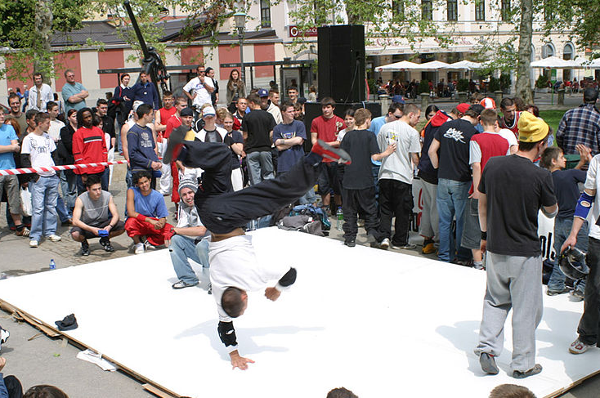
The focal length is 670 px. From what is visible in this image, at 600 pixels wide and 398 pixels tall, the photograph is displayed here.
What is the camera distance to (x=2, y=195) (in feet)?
32.4

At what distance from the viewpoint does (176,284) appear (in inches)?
281

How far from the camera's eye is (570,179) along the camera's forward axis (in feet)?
20.7

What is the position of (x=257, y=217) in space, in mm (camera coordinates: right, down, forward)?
(-334, 149, 5288)

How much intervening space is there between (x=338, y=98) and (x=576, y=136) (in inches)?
172

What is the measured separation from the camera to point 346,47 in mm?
11582

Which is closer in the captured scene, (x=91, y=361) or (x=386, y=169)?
(x=91, y=361)

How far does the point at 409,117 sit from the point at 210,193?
13.8 feet

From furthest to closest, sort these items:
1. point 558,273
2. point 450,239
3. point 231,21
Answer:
point 231,21 > point 450,239 > point 558,273

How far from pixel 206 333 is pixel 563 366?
9.61ft

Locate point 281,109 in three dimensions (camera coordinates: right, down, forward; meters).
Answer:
(-0.28, -1.37, 10.20)

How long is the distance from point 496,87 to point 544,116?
14.1 metres

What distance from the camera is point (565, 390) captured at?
15.3 ft

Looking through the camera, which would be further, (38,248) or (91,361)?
(38,248)

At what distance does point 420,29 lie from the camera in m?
22.9

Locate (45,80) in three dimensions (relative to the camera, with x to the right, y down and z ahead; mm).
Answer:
(-6871, -3198, 17952)

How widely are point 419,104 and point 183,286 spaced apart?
2984 centimetres

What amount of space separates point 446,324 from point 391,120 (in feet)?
13.3

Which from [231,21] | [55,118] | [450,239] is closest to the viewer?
[450,239]

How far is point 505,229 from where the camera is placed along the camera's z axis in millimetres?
4737

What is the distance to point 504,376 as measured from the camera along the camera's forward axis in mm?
4822

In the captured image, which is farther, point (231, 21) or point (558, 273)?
point (231, 21)

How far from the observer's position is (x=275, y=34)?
41103mm
